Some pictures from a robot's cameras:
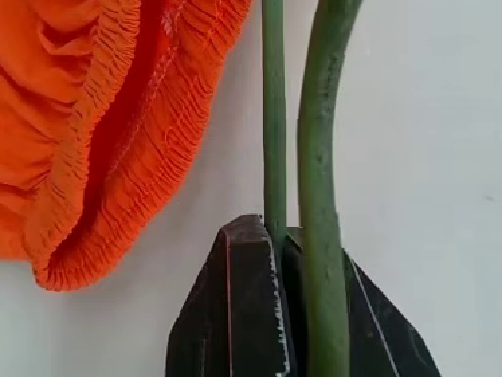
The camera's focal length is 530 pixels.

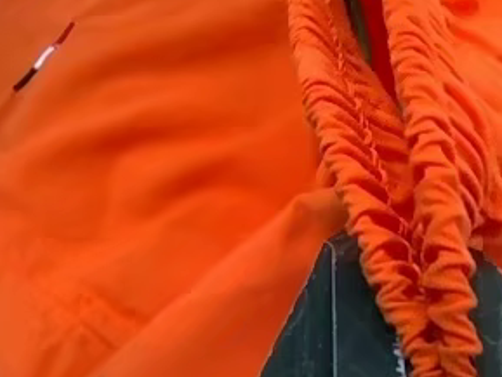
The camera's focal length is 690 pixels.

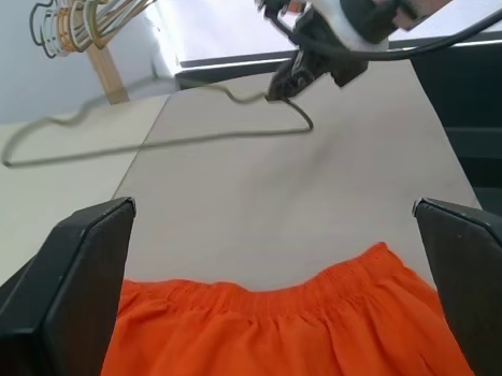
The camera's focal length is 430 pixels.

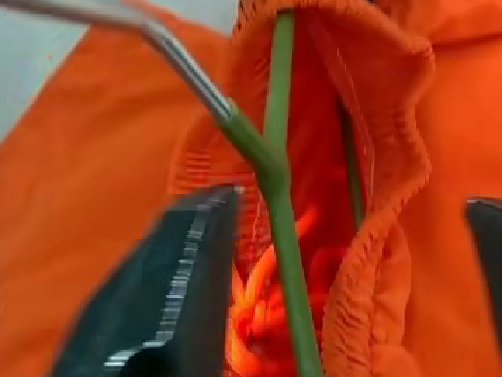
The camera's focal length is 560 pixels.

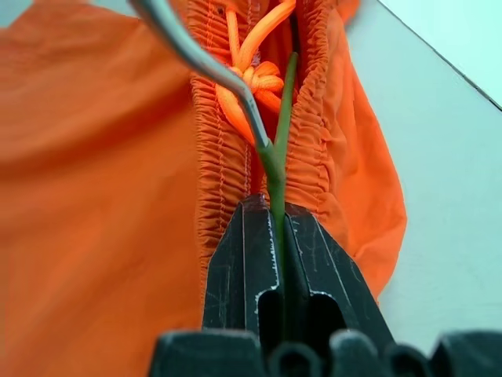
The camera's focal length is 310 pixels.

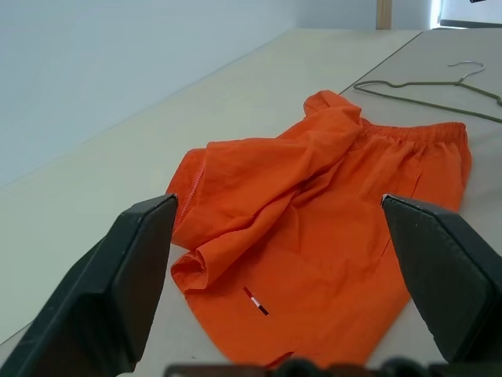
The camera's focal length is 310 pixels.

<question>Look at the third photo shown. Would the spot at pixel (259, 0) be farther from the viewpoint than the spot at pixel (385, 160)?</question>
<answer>No</answer>
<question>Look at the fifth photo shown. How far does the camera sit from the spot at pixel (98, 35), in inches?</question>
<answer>Somewhere near 7.7 inches.</answer>
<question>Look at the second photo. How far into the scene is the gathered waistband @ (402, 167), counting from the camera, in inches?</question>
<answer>Maybe 3.1 inches.</answer>
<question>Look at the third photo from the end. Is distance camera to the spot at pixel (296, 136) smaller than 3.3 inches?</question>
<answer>No</answer>
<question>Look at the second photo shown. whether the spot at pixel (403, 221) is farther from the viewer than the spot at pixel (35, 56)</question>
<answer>No</answer>
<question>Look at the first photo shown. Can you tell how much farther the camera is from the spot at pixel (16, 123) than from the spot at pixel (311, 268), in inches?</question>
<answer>3.5 inches, approximately.</answer>
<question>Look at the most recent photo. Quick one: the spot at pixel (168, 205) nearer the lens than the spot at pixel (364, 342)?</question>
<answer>Yes</answer>
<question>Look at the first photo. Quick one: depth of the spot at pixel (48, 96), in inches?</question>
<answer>The depth is 6.0 inches.</answer>
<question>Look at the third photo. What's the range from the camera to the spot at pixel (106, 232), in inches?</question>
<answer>It's 3.2 inches away.</answer>
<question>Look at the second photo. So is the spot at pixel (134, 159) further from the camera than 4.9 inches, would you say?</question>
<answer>Yes</answer>
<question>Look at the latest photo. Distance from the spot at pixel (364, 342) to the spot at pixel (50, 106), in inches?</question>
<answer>Close to 25.3 inches.</answer>
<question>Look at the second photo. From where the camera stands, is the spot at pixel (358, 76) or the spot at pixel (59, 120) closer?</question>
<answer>It looks like the spot at pixel (358, 76) is nearer.</answer>
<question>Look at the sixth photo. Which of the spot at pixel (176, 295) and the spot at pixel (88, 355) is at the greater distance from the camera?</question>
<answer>The spot at pixel (176, 295) is deeper.</answer>
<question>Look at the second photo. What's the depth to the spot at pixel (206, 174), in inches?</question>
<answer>9.7 inches or so.</answer>
